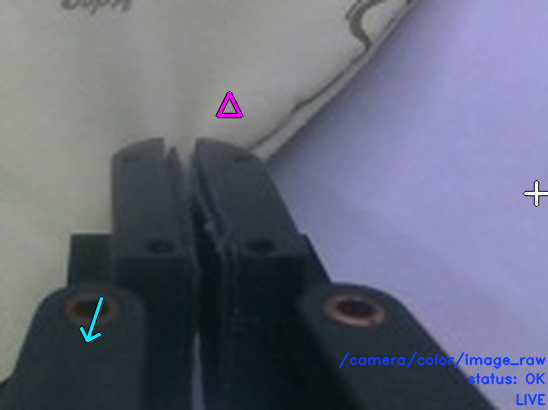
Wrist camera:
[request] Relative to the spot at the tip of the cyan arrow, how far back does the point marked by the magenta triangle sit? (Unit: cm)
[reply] 6.5 cm.
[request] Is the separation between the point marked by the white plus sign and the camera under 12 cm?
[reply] No.
